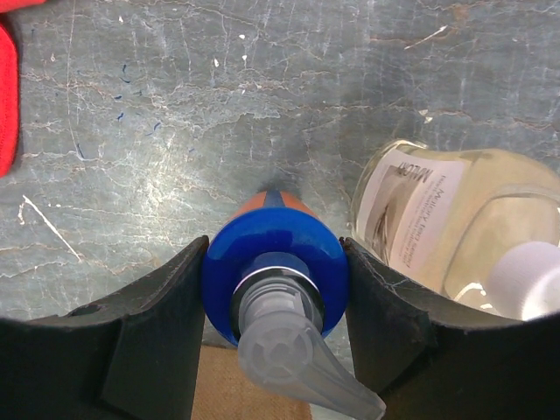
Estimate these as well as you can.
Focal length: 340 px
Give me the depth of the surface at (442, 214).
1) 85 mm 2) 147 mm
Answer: 2
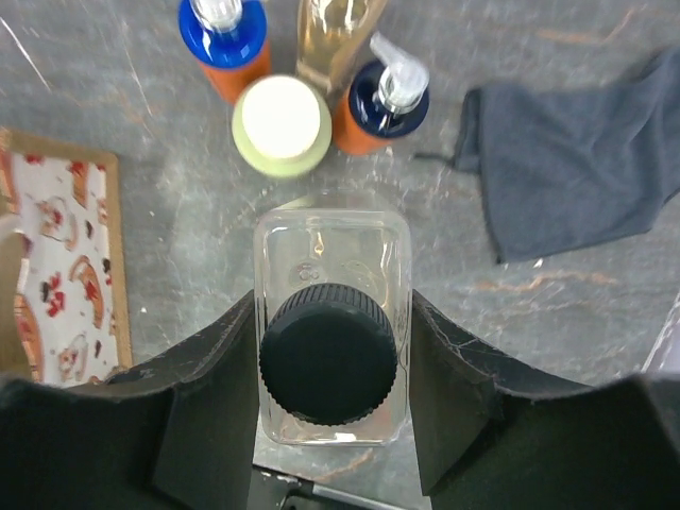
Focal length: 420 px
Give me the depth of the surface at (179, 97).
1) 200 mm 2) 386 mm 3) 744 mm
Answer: 2
